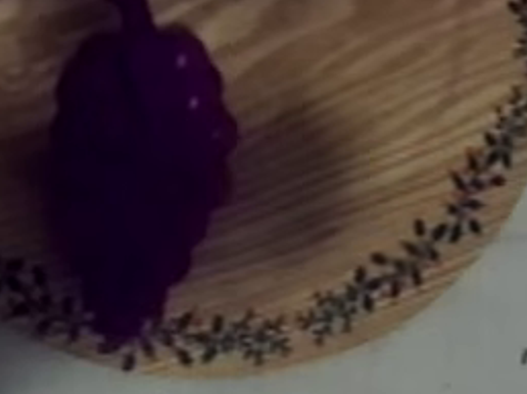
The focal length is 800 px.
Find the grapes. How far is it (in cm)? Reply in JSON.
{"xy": [141, 148], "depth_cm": 25.3}
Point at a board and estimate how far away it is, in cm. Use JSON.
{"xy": [374, 64], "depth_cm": 31.4}
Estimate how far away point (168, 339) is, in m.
0.302
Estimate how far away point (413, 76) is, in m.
0.319
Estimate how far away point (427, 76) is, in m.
0.320
